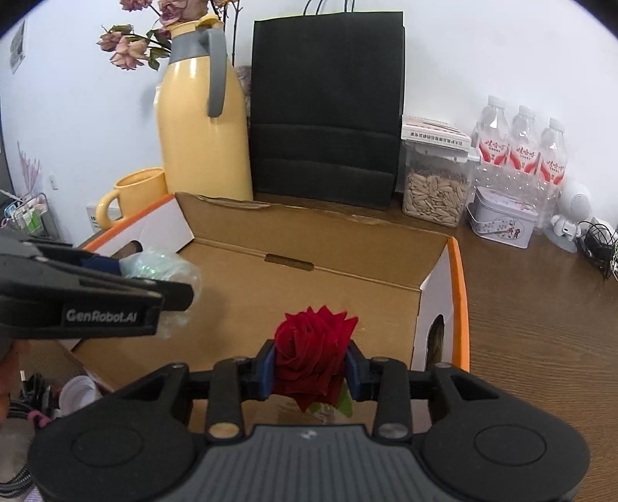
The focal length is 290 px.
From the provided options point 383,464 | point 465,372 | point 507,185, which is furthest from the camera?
point 507,185

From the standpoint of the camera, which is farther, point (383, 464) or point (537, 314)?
point (537, 314)

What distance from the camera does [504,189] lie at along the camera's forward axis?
0.395 meters

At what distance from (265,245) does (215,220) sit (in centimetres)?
7.1

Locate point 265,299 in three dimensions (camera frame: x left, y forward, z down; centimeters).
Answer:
(4.4, 27.7, 2.0)

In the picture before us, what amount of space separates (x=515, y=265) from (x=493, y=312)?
13.1cm

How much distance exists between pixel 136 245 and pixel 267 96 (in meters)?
0.323

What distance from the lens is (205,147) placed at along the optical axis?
34.6 centimetres

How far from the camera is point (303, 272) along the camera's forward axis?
0.309 metres

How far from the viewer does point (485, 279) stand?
0.306 m

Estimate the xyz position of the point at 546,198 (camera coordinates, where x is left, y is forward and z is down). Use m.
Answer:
(-0.422, 0.368, -0.143)

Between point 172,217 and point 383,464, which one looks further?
point 172,217

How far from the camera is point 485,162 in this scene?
15.29 inches

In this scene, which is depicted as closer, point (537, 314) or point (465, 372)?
point (465, 372)

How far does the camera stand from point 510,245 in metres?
0.377

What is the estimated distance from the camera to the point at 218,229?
0.335 meters

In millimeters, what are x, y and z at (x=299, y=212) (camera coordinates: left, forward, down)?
(11, 282, -66)

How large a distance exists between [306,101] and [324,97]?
0.031m

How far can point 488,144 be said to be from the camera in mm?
373

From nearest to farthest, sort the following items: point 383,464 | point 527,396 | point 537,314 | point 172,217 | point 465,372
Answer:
point 383,464, point 465,372, point 527,396, point 537,314, point 172,217

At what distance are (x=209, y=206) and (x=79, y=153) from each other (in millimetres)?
1034

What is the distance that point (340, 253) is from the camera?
292 mm

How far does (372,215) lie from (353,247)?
177mm
